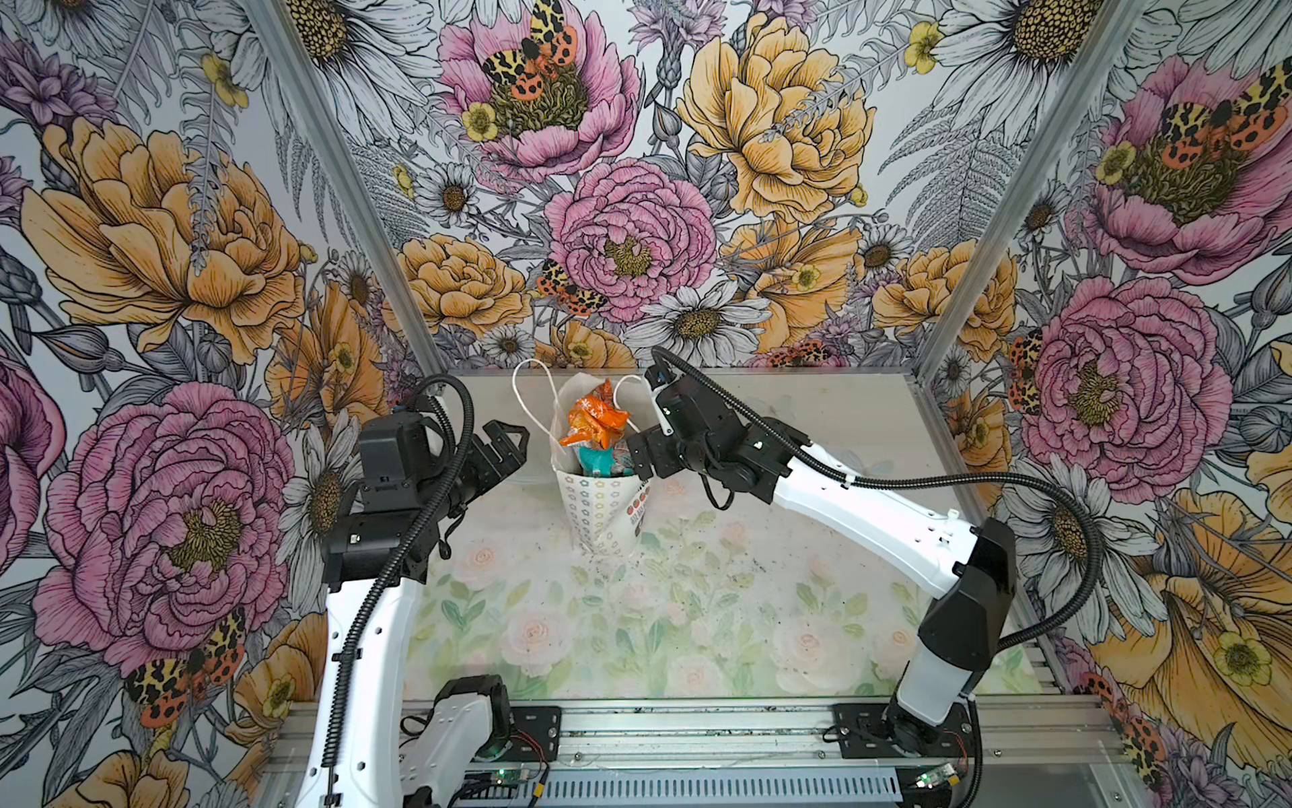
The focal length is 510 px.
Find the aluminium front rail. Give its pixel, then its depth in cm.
(595, 734), 76.8 cm
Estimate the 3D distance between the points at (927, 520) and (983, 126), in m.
0.76
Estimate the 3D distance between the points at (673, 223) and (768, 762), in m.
0.92
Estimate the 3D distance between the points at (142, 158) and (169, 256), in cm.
10.2
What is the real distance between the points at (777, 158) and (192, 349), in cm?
90.2
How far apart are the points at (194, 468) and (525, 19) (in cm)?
75.4
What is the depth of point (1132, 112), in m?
0.72
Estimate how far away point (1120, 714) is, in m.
0.75
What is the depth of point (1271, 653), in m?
0.57
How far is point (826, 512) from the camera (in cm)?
51.2
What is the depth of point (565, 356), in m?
1.25
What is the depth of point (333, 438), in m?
0.89
